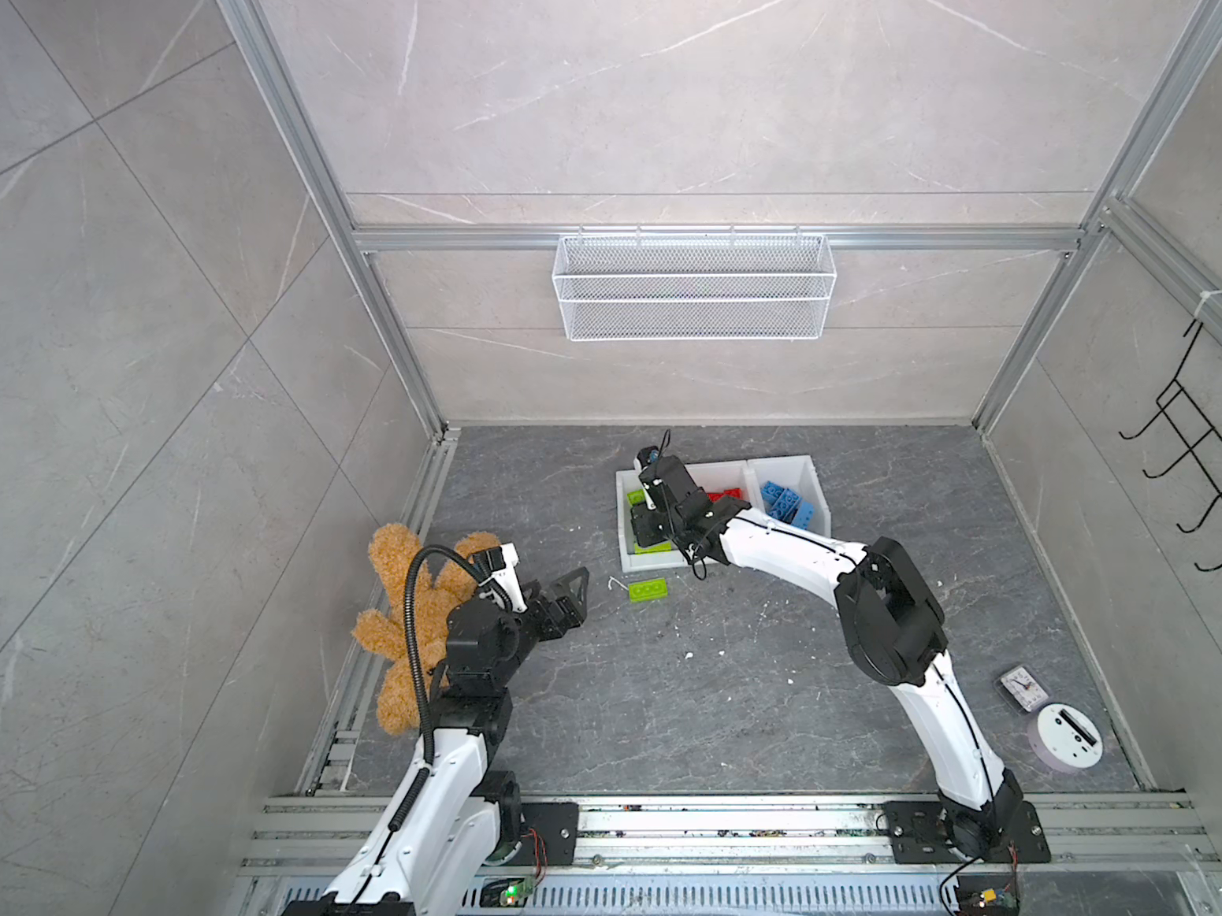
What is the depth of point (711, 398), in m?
1.23
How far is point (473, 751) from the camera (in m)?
0.57
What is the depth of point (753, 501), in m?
1.01
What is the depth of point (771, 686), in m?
0.89
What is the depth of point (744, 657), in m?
0.91
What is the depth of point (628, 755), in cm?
81.6
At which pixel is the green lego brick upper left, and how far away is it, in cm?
(658, 588), 97.8 cm
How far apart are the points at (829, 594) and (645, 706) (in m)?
0.40
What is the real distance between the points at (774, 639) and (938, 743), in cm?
33.7
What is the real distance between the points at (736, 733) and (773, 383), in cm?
67.7
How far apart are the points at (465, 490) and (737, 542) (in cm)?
65.8
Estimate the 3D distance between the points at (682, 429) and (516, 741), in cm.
66.9
